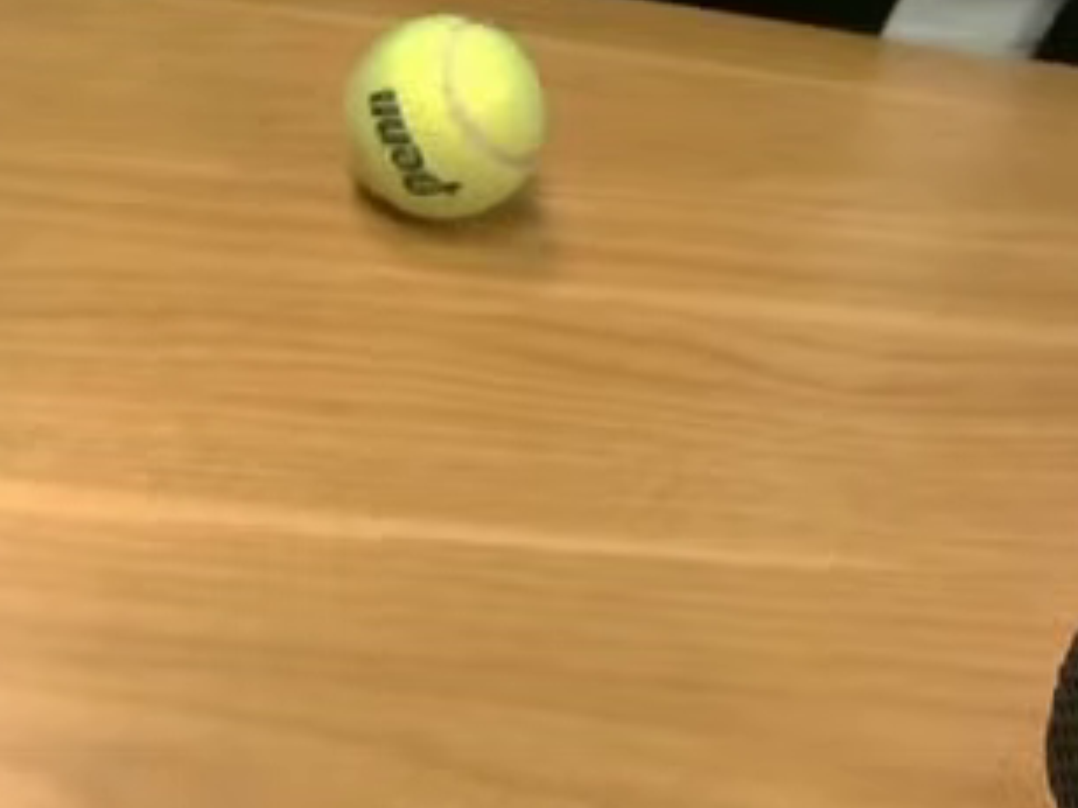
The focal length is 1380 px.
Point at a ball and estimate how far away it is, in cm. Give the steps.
Position in the image: (449, 110)
Endpoints: (444, 15), (444, 222)
Size in pixels = 222 - 15 = 207 px
True size ~ 6.4 cm
Distance from the camera = focal length * true size / size in pixels = 1380 * 6.4 / 207 = 42.7 cm
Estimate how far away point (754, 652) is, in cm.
31.7
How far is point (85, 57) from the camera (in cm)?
49.3
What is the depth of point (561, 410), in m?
0.377
